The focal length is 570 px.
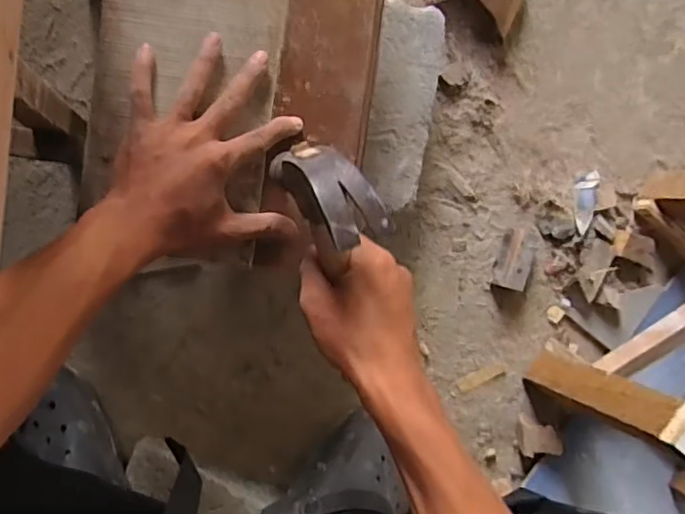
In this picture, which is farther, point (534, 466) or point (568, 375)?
point (534, 466)

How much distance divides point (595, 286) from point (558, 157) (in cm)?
15.3

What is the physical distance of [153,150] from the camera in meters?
0.407

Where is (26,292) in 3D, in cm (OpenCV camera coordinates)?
(-16.9, 1.9, 28.0)

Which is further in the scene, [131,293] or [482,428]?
[482,428]

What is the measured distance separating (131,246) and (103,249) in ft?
0.076

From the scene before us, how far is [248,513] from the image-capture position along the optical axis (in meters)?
0.568

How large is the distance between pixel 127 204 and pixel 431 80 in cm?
34.4

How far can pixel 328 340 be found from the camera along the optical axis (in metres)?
0.385

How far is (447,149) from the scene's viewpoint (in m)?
0.681

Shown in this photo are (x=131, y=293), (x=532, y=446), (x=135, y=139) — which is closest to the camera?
(x=135, y=139)

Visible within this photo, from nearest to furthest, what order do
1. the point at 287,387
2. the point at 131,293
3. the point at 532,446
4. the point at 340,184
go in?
the point at 340,184 → the point at 131,293 → the point at 287,387 → the point at 532,446

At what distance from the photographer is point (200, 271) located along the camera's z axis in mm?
606

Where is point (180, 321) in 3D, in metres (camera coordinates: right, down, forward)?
(-0.177, 0.070, 0.599)

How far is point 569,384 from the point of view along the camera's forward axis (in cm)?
65.8

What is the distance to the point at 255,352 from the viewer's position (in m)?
0.635

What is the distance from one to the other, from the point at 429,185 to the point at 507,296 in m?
0.160

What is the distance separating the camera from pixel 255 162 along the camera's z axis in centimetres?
45.7

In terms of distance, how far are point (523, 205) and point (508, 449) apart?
0.290 metres

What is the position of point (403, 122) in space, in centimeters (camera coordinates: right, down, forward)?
(5.5, -13.5, 59.2)

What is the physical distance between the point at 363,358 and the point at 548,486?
48.4cm

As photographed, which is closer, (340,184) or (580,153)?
(340,184)

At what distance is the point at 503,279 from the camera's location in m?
0.693
